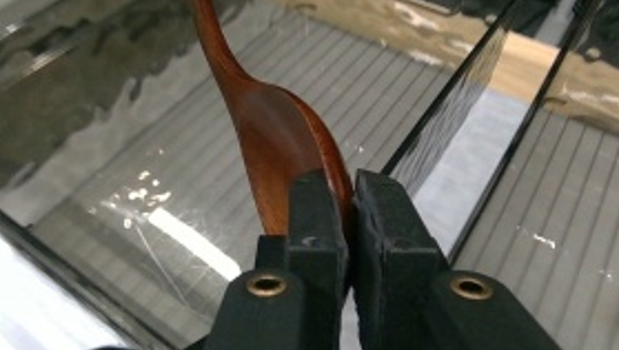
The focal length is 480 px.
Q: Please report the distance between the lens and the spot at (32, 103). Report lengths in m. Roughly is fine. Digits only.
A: 0.21
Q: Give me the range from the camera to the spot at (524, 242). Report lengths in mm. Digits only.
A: 236
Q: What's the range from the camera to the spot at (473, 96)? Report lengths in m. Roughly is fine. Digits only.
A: 0.27
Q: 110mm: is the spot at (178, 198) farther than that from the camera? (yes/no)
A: Yes
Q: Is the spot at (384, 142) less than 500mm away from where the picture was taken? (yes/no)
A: Yes
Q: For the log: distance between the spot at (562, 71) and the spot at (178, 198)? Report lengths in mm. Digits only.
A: 228
